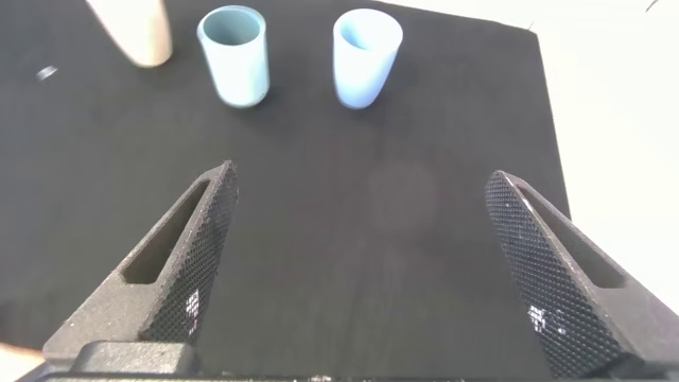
(1) Depth estimate for the point at (312, 266), please. Give it in centimeters.
Solution: 36.9
(2) Which is farther away in this picture, the point at (102, 247) or the point at (445, 94)?
Solution: point at (445, 94)
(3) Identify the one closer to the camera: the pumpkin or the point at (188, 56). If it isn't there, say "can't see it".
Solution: can't see it
(4) Guess how far the beige cup is from the lens. Give it in centimeters. If it isn't there, say "can't see it".
Solution: 41.7
